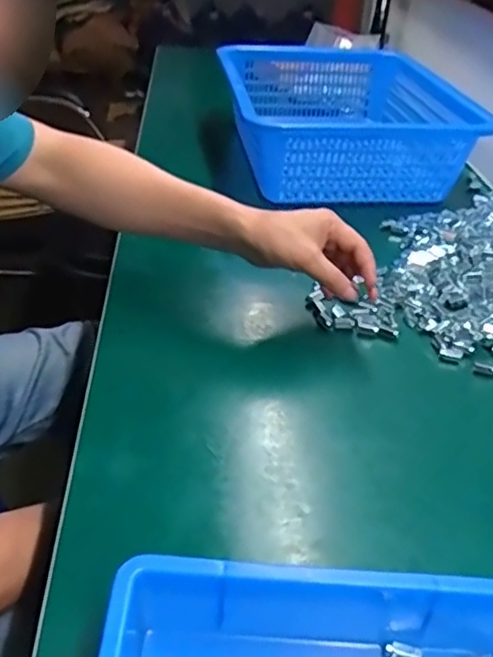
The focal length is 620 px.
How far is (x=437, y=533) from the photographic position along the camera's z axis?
47.1 centimetres

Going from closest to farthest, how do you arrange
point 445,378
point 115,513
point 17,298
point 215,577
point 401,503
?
point 215,577
point 115,513
point 401,503
point 445,378
point 17,298

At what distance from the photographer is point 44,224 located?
1.593 meters

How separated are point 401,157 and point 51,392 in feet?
1.958

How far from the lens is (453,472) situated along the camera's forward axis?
20.93 inches

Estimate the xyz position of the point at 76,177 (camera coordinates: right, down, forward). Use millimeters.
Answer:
(-173, -153, 628)

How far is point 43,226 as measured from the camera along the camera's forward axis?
5.224 feet

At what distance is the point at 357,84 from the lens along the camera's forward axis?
120.3 centimetres

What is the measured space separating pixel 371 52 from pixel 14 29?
966mm

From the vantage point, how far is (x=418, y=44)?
1393mm

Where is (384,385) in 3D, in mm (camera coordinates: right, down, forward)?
(136, 57, 611)

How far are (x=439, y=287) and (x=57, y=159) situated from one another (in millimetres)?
439

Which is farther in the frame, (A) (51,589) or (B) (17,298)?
(B) (17,298)

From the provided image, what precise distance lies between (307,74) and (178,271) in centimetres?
61.7

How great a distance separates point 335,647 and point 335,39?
1.137 metres

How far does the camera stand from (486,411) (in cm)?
58.3

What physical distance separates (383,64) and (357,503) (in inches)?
37.72

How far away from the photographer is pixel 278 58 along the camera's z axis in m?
1.181

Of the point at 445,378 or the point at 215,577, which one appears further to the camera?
the point at 445,378

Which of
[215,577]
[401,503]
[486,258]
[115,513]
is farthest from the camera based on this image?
[486,258]

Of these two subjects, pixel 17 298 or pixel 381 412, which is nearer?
pixel 381 412

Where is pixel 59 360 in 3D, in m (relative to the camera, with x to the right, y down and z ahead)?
(-0.272, 0.047, 0.896)

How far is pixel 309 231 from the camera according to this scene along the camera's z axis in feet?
1.980
